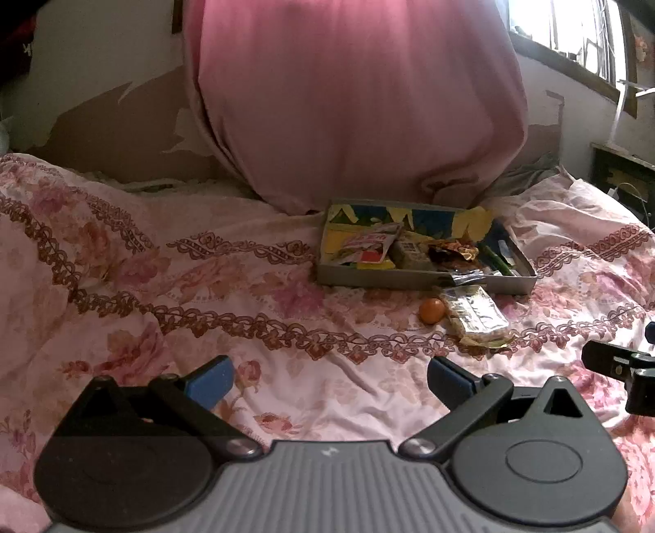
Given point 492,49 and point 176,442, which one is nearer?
point 176,442

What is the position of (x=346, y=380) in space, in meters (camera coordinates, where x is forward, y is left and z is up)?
(0.295, -0.015, -0.096)

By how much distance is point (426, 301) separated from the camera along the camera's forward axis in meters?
0.385

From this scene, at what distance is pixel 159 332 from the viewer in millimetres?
326

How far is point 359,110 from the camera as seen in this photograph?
2.124 ft

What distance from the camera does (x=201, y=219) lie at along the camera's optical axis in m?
0.559

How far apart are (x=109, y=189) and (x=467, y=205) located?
895 mm

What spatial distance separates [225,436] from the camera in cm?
6.4

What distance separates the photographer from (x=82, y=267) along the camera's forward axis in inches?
14.87

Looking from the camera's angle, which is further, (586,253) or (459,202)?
(459,202)

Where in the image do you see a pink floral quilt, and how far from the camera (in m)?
(245, 311), 0.372 m

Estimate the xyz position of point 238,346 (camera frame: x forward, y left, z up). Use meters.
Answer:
(0.325, 0.104, -0.069)

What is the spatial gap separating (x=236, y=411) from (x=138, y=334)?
18.6 cm

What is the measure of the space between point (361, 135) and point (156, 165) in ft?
2.023

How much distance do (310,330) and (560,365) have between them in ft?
1.071

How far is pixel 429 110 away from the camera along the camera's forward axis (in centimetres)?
61.7

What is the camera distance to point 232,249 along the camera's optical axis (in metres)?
0.480

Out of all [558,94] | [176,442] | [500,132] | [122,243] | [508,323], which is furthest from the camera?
[558,94]

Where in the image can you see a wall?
(102,119)
